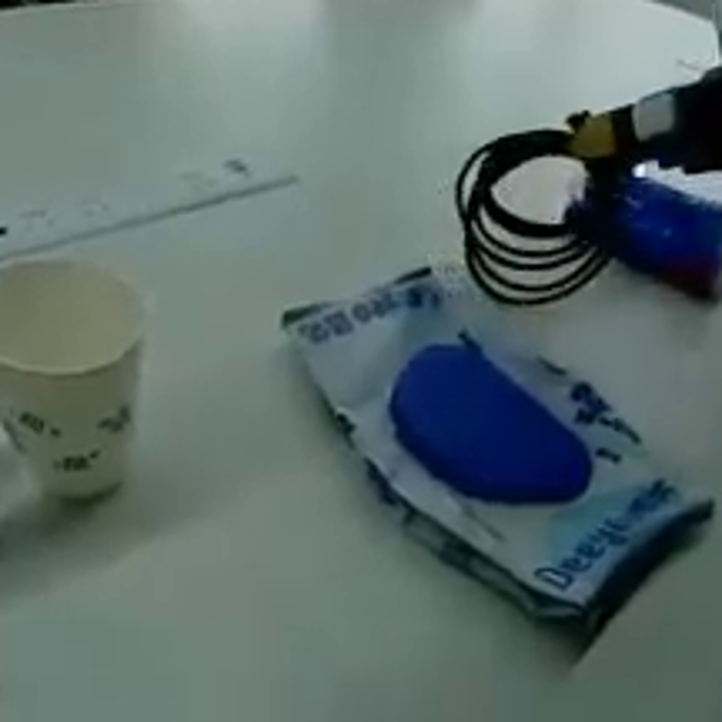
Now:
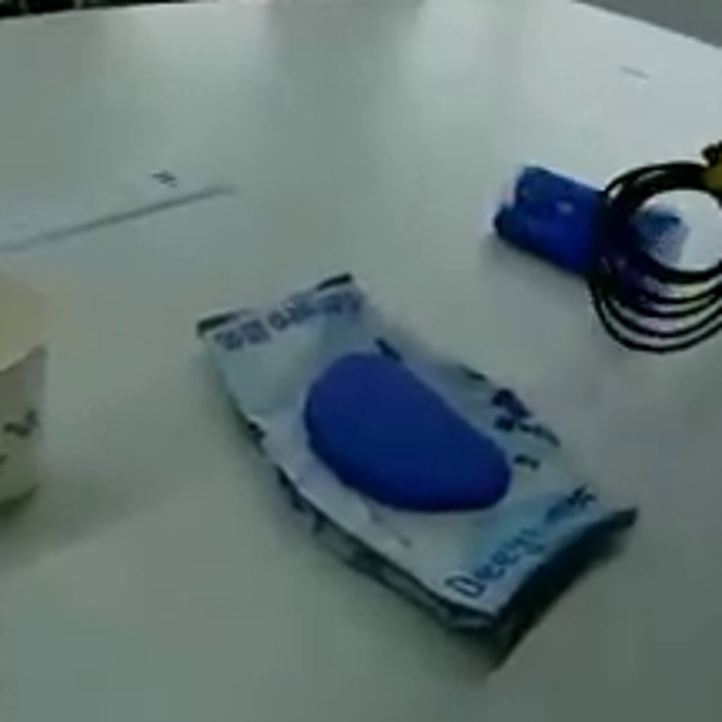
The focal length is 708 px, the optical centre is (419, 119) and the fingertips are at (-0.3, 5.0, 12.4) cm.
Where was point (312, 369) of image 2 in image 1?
[397, 361]
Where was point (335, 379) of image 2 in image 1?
[420, 371]
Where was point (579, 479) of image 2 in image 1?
[659, 472]
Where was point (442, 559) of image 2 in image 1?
[531, 551]
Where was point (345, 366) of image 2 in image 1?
[429, 358]
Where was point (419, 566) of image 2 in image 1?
[510, 558]
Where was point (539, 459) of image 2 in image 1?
[620, 453]
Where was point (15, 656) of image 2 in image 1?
[93, 645]
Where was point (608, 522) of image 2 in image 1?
[688, 514]
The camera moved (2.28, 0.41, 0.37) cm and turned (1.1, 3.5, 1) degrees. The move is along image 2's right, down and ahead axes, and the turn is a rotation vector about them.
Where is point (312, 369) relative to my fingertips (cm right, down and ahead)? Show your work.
Same point in image 1: (397, 361)
Lens distortion: too large to triangulate
Estimated depth ≈ 33.0 cm
Right of the camera ≈ -5.3 cm
Down from the camera ≈ 12.2 cm
From the fingertips = (right, down, depth) - fingertips = (-5.3, 12.2, 33.0) - (-0.3, 5.0, 12.4) = (-5.0, 7.2, 20.6) cm
Would the fingertips close on that exact spot? no
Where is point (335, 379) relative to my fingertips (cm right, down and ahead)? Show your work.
Same point in image 1: (420, 371)
Lens distortion: too large to triangulate
Estimated depth ≈ 32.3 cm
Right of the camera ≈ -4.0 cm
Down from the camera ≈ 12.5 cm
From the fingertips = (right, down, depth) - fingertips = (-4.0, 12.5, 32.3) - (-0.3, 5.0, 12.4) = (-3.7, 7.5, 19.9) cm
Would the fingertips close on that exact spot? no
